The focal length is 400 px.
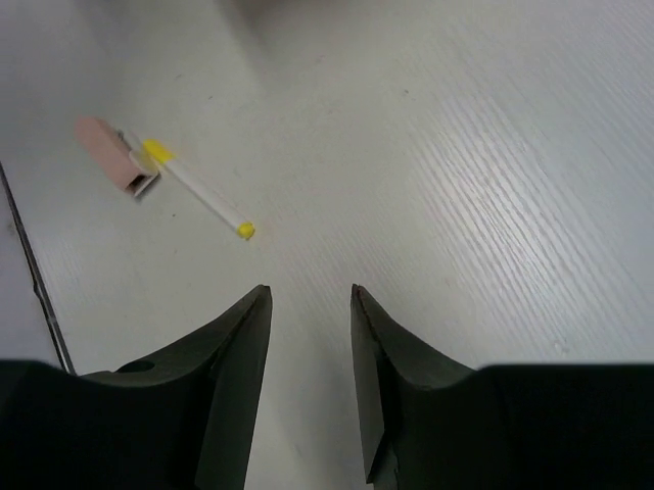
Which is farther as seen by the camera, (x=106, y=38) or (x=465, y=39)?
(x=106, y=38)

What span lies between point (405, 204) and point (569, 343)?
0.126 metres

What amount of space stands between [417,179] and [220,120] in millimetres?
160

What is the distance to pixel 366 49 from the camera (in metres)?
0.280

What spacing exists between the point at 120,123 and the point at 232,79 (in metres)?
0.111

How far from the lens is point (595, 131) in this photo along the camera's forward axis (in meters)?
0.232

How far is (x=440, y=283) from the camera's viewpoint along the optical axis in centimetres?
25.1

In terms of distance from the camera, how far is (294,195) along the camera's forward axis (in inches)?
11.27

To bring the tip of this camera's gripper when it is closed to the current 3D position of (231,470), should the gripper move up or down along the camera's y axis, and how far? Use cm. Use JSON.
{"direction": "down", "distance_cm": 3.4}

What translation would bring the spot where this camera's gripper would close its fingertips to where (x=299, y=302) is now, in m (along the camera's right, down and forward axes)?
(-0.013, 0.019, 0.129)

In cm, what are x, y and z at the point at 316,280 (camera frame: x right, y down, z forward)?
(-0.8, 2.0, 27.6)

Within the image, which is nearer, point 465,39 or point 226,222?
point 465,39

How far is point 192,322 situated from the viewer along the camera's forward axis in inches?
11.90

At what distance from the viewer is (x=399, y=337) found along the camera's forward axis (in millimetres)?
95

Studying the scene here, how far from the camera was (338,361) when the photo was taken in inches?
10.49

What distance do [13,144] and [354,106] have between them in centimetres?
33.4

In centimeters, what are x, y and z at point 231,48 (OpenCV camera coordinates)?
(-7.6, -16.0, 31.4)

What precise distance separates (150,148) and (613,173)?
32.6cm

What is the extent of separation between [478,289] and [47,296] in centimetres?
35.5

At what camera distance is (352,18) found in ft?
0.935

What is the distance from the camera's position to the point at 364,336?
0.342 feet

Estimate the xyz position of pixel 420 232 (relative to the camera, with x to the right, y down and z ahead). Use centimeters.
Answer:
(6.0, -1.2, 25.8)

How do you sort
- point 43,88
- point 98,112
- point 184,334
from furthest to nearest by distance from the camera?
point 43,88
point 98,112
point 184,334

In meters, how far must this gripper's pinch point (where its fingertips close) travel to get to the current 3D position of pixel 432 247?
0.130

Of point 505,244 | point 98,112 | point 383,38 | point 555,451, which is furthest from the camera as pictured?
point 98,112

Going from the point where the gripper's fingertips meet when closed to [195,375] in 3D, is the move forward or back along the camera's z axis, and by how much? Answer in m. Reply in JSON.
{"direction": "back", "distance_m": 0.080}

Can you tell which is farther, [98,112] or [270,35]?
[98,112]
